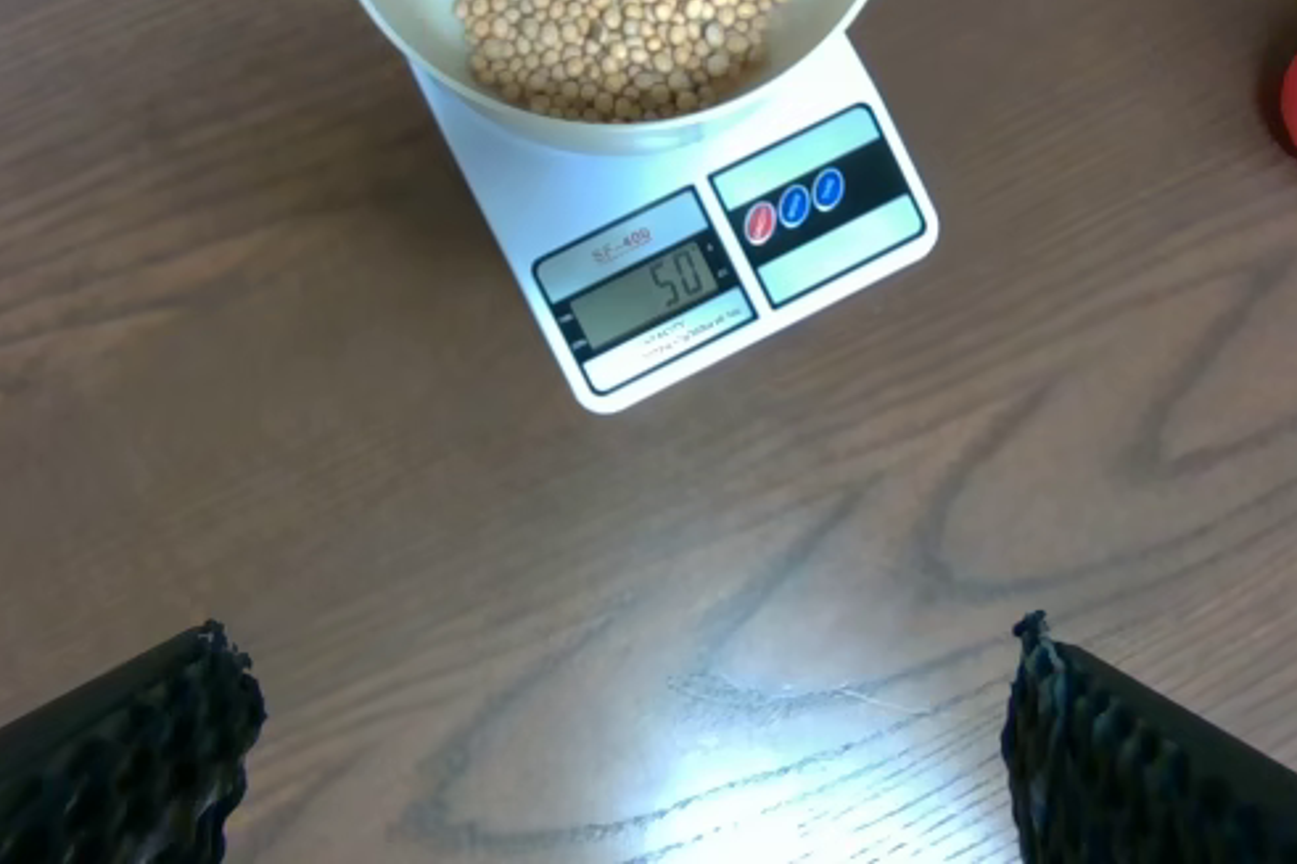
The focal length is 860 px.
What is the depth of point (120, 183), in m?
0.335
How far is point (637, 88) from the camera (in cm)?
29.2
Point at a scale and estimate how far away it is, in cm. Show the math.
Pixel: (682, 247)
Endpoints: (502, 250), (866, 68)
Span in the image = sqrt((866 - 502)^2 + (250 - 68)^2) = 407 px
True span ≈ 15.2 cm
Distance from the camera = focal length * true span / span in the image = 860 * 15.2 / 407 = 32.1 cm
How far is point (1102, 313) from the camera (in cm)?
33.6
